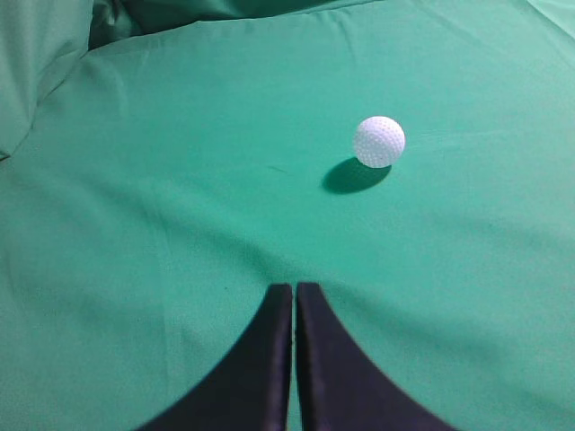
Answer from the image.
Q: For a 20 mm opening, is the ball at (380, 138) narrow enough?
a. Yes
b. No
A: b.
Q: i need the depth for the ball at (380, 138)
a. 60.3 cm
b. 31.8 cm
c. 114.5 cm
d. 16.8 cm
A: b.
